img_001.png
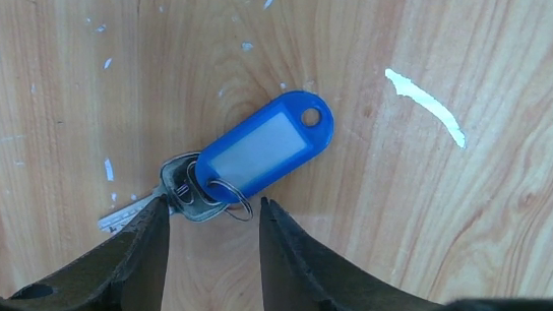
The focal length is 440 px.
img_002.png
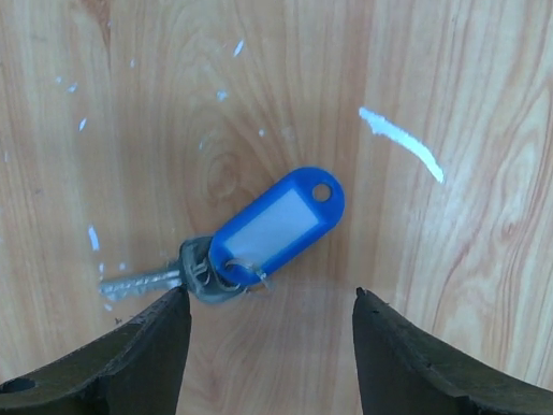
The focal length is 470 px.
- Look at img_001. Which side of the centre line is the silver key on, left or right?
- left
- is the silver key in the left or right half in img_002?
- left
